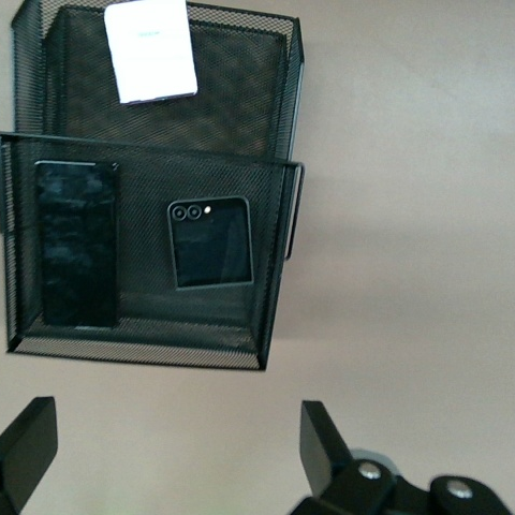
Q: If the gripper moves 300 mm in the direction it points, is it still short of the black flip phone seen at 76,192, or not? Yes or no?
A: No.
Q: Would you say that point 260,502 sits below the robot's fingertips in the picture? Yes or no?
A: Yes.
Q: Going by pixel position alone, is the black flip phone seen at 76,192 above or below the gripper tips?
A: Above.
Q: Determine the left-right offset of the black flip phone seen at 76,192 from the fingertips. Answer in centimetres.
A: left: 10.4
